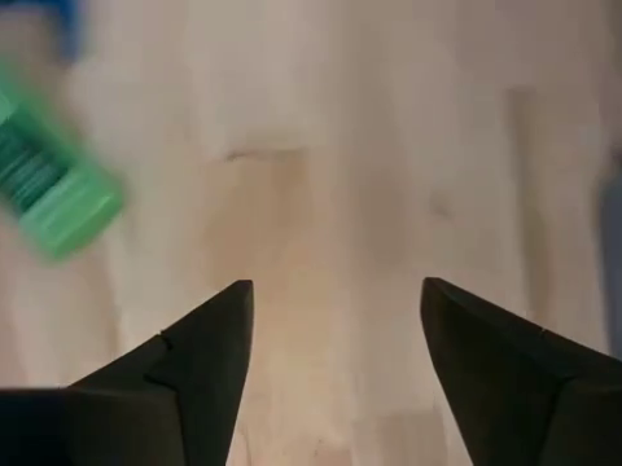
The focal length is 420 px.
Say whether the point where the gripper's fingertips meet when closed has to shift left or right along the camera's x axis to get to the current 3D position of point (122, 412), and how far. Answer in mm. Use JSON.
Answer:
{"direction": "left", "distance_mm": 29}

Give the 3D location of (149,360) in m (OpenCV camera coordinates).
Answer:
(-0.025, 0.020, 0.065)

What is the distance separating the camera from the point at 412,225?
0.183 meters

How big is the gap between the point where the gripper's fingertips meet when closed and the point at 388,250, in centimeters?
7.8

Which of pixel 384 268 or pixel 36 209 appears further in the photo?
pixel 384 268

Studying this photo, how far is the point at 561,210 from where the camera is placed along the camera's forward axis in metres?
0.185

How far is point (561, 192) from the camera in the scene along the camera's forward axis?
184 millimetres

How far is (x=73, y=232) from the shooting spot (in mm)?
151

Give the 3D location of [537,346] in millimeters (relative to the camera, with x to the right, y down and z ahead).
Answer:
(37, 19, 69)

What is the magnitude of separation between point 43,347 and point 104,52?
5.04 inches

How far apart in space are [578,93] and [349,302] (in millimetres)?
134

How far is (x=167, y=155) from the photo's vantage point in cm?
17.6

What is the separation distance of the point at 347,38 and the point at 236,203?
0.274ft

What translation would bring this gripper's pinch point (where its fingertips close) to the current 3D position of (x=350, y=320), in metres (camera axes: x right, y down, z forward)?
(0.008, 0.020, 0.075)

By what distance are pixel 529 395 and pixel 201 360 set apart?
0.051 meters

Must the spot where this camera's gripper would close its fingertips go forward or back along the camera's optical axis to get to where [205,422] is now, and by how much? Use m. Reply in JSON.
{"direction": "back", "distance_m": 0.040}

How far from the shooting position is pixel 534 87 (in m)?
0.180

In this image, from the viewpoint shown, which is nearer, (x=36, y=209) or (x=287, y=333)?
(x=36, y=209)

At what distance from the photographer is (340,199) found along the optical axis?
7.11 inches

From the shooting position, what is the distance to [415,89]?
17.8 cm

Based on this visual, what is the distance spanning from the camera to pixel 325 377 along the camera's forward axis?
0.186m

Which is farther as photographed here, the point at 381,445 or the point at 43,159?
the point at 381,445

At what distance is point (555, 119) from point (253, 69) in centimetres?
13.1

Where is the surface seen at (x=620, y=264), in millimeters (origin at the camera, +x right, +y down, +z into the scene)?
(136, 14, 185)
